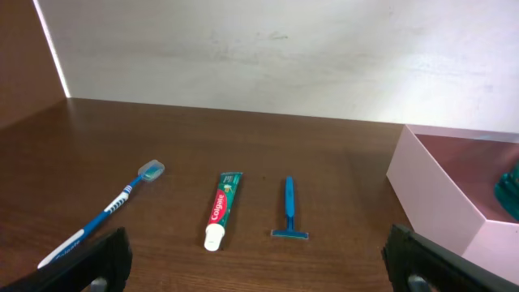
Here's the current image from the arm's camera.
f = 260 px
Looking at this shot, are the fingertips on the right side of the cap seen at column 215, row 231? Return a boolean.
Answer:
true
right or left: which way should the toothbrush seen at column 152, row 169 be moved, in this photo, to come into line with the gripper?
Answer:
right
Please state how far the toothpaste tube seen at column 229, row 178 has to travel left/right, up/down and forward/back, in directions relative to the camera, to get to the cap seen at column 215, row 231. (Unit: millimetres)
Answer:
5 to the left, then 47 down, then 94 back
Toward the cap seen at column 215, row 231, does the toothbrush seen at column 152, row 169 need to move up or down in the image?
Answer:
down
